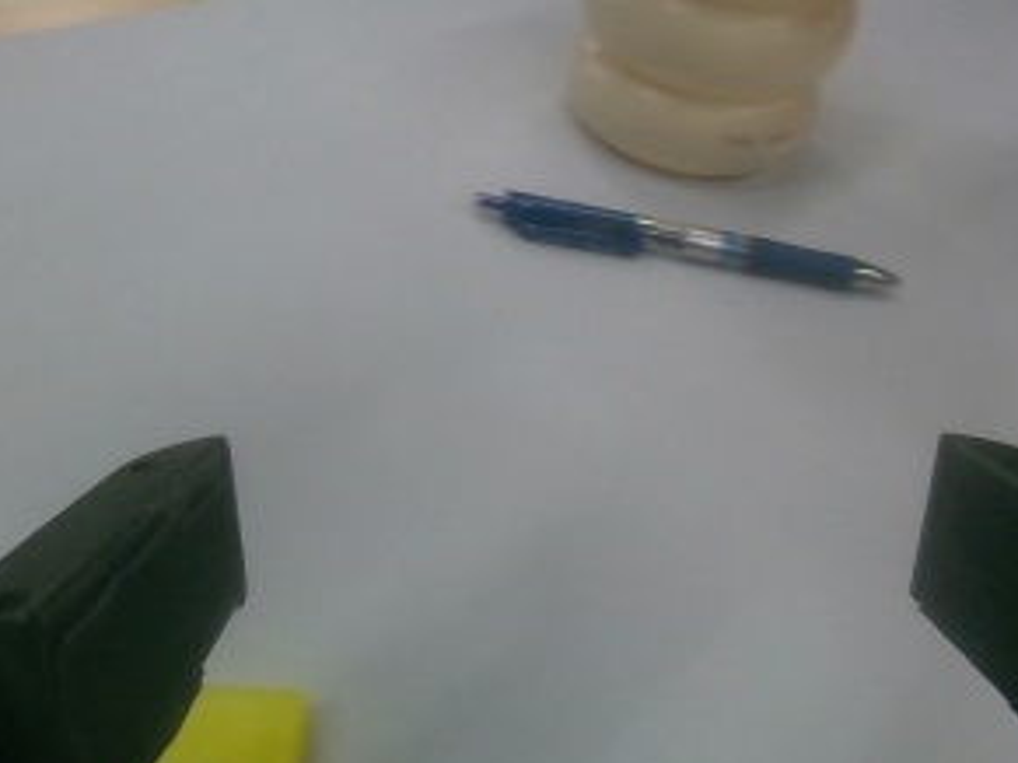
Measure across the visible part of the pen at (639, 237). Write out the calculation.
Real size ≈ 14.7 cm
Edges: (482, 208), (898, 286)
Size in pixels = √((898 - 482)² + (286 - 208)²) = 423 px
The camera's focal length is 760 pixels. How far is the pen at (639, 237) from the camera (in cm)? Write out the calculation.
Distance = focal length × real size / size in pixels = 760 × 14.7 / 423 = 26.4 cm
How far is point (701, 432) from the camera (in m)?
0.211
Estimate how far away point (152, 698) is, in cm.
7.2
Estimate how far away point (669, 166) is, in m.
0.288
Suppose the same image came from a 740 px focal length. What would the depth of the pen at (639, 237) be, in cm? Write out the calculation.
Distance = focal length × real size / size in pixels = 740 × 14.7 / 423 = 25.7 cm
